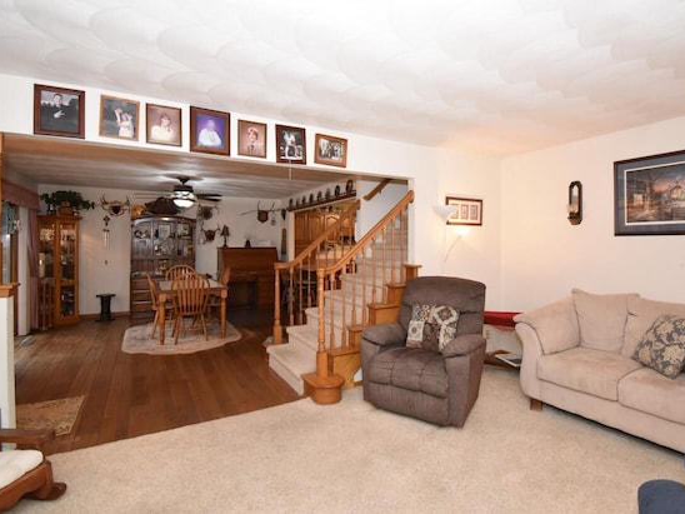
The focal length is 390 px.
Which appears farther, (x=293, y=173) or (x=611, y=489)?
(x=293, y=173)

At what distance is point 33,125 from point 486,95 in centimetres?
321

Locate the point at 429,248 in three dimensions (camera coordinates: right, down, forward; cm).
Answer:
(99, -10, 442)

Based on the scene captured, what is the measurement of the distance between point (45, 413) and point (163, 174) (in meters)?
3.91

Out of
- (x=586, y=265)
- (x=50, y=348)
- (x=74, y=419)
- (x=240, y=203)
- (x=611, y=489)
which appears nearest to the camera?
(x=611, y=489)

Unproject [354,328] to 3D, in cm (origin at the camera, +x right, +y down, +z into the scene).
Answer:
(12, 70, 382)

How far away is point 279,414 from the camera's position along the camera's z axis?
3.22 meters

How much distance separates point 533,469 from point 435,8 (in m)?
2.67

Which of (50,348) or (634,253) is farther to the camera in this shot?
(50,348)

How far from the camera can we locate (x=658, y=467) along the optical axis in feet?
7.86

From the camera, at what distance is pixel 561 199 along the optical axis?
4.32 m

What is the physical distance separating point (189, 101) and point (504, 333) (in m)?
3.82

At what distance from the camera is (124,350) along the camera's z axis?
5.25 metres

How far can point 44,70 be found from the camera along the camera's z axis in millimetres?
2610

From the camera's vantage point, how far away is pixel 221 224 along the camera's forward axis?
29.1ft

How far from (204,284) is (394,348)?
12.1ft

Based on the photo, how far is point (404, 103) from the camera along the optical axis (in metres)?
3.08

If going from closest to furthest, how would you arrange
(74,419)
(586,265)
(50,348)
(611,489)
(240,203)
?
(611,489) < (74,419) < (586,265) < (50,348) < (240,203)

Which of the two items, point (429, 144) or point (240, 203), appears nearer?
point (429, 144)

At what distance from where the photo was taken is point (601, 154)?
3.93m

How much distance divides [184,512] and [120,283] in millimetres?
6951

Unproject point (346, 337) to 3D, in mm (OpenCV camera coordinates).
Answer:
(49, 828, 4048)

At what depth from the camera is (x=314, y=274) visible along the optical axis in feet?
25.2
